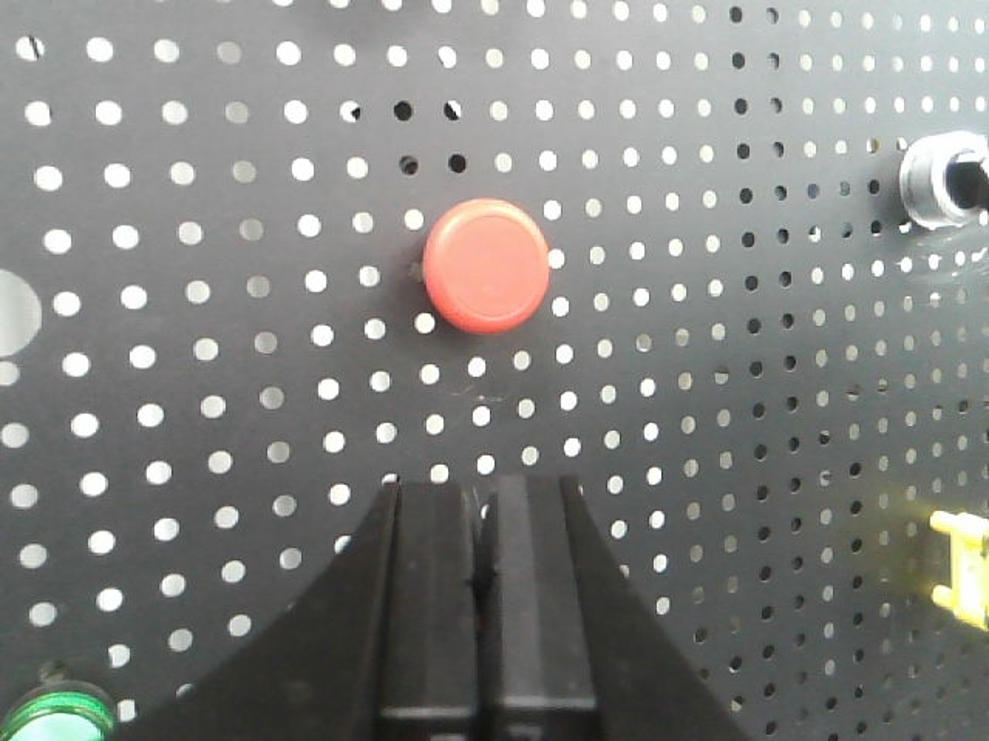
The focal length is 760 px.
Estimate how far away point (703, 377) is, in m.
0.284
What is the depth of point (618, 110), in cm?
25.9
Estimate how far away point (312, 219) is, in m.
0.224
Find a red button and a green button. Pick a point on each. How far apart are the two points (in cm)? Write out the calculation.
Red button: at (487, 266), depth ≈ 22.5 cm
Green button: at (54, 717), depth ≈ 20.1 cm
Gap in the image plane ≈ 16.7 cm
Depth gap = 22.5 - 20.1 = 2.4 cm
Straight-line distance = √(gap in the image plane² + depth gap²) = √(16.7² + 2.4²) = 16.9 cm
